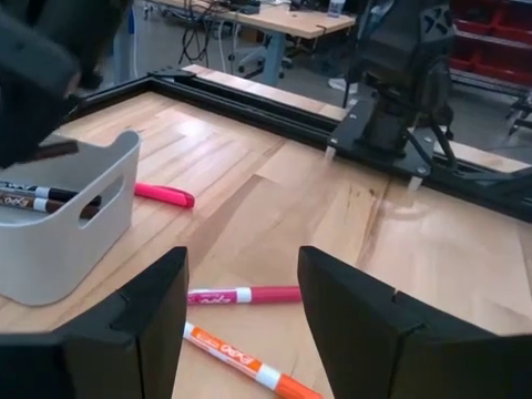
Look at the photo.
To be level with the pink marker @ column 238, row 296, the gripper must still advance 5 inches.
The Euclidean distance from the gripper fingertips to the orange marker @ column 233, row 357 is 6 inches.
